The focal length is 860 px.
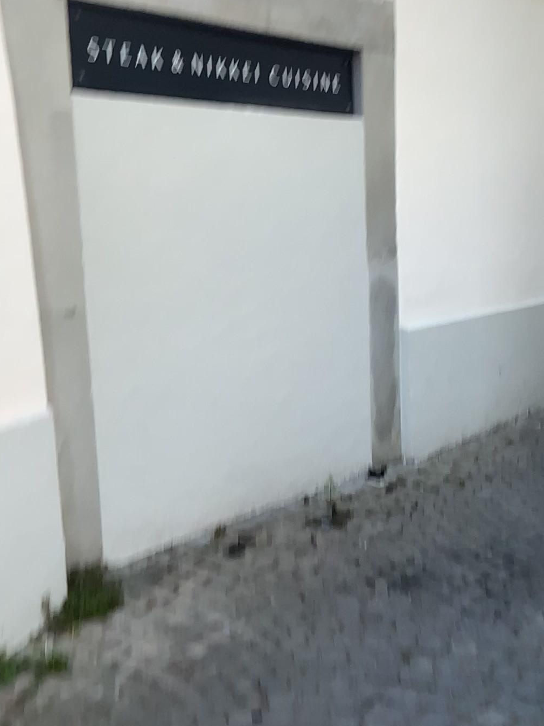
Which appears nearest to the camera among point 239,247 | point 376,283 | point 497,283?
point 239,247

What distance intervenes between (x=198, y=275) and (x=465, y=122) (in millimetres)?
1952

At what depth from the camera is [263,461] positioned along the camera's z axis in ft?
11.5

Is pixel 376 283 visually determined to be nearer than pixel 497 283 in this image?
Yes

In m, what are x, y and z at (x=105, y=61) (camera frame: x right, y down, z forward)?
(-0.54, -0.99, 2.80)

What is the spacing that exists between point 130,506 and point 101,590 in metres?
0.39

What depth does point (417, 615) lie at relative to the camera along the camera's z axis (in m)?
2.59

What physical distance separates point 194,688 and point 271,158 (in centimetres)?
199

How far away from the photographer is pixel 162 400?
10.2 ft

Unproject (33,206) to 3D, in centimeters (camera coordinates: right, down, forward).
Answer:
(-71, -46, 258)

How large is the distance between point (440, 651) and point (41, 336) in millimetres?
1464

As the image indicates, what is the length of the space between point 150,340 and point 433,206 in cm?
179

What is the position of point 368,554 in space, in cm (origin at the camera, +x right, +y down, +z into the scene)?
(33, 66, 300)

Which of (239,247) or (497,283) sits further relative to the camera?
(497,283)

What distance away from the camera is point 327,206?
3.65m

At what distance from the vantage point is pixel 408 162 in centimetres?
396

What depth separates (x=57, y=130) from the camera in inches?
106

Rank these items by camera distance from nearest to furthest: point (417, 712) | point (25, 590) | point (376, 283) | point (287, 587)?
point (417, 712), point (25, 590), point (287, 587), point (376, 283)

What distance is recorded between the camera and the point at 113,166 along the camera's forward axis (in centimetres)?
287

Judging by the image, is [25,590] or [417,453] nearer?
[25,590]

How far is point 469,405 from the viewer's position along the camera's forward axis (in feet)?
14.8

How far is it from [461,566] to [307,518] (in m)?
0.62

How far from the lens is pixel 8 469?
2455 millimetres
